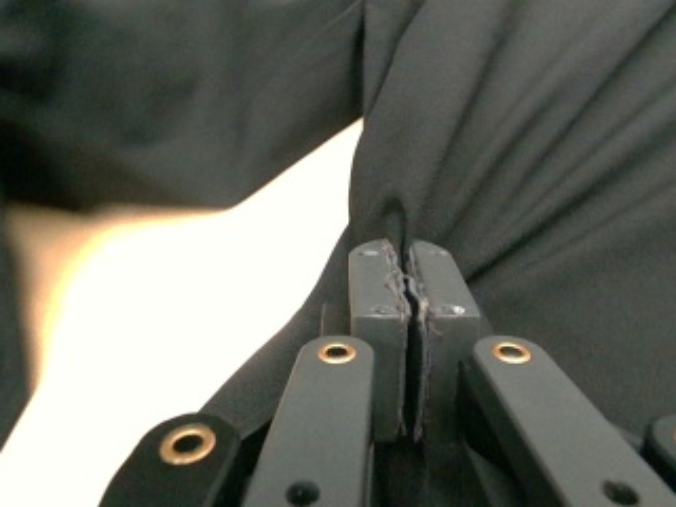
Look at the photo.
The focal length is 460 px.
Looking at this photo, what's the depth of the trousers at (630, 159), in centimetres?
15.1 centimeters
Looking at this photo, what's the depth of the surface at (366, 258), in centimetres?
9.5 centimeters
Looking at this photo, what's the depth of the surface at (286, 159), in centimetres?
18.2 centimeters
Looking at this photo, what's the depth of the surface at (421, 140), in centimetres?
14.5 centimeters
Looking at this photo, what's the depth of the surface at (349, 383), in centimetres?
6.4 centimeters
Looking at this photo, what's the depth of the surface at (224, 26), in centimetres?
18.6 centimeters
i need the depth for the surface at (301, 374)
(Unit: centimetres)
6.7 centimeters
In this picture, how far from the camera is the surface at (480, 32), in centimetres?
16.3 centimeters
